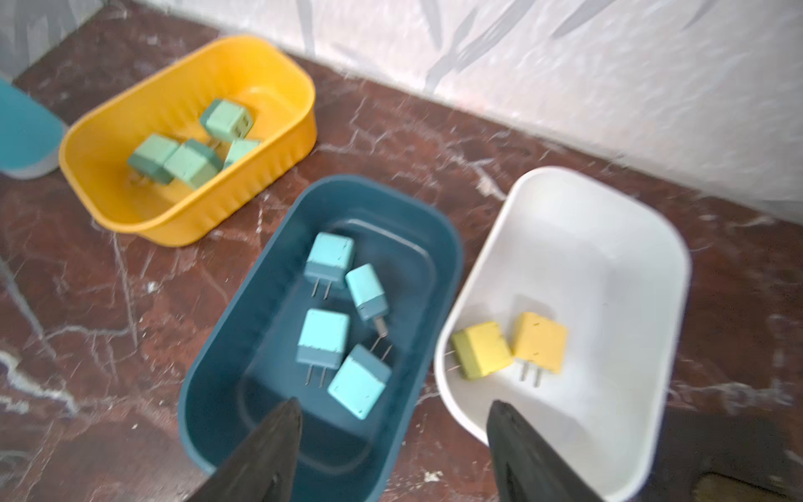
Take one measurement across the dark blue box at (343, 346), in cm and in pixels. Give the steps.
Real size ≈ 16.6 cm
Edge pixels: (229, 304), (425, 377)
Size in the image = √((425 - 229)² + (377 - 304)²) = 209 px
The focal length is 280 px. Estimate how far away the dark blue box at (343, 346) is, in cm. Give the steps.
Distance from the camera = focal length × real size / size in the image = 280 × 16.6 / 209 = 22.2 cm
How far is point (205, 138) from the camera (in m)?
0.366
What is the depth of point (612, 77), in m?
0.333
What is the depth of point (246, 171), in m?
0.289
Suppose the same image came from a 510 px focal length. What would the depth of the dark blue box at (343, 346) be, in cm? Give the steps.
Distance from the camera = focal length × real size / size in the image = 510 × 16.6 / 209 = 40.5 cm
